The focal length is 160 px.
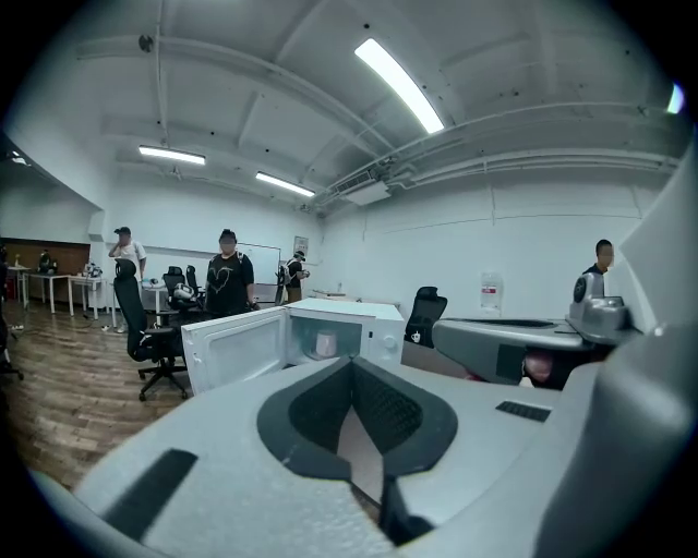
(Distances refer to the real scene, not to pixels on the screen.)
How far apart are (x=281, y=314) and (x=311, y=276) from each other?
432.8cm

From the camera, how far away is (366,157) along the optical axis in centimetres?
272.7

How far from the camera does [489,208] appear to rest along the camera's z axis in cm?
193.6

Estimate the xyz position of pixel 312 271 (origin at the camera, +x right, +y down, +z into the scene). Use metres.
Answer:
(-1.106, -0.158, 4.824)

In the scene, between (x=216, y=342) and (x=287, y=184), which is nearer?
(x=216, y=342)

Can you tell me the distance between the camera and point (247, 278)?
1.633 metres

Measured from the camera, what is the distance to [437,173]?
203.7 cm

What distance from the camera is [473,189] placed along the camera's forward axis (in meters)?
2.092

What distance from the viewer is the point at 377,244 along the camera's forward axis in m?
3.475

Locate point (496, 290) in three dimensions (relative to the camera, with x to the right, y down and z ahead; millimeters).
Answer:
(1995, 180, 1797)

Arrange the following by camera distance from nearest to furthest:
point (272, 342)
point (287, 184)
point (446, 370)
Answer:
point (272, 342), point (446, 370), point (287, 184)

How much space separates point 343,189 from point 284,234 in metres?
2.044

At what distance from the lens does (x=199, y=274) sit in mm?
2907

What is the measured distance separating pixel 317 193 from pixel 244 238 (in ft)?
6.693

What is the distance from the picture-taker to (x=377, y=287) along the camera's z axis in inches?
133.72

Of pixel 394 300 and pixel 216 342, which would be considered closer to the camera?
pixel 216 342

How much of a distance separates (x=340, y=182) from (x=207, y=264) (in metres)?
3.409
